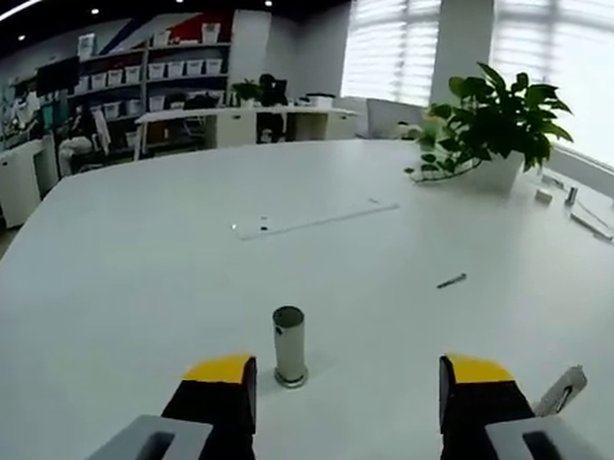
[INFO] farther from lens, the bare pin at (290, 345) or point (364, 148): point (364, 148)
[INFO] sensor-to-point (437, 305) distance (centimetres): 26.9
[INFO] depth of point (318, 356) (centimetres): 21.5
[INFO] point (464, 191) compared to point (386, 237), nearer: point (386, 237)
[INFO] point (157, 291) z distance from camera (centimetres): 27.1
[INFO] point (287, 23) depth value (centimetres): 455.3
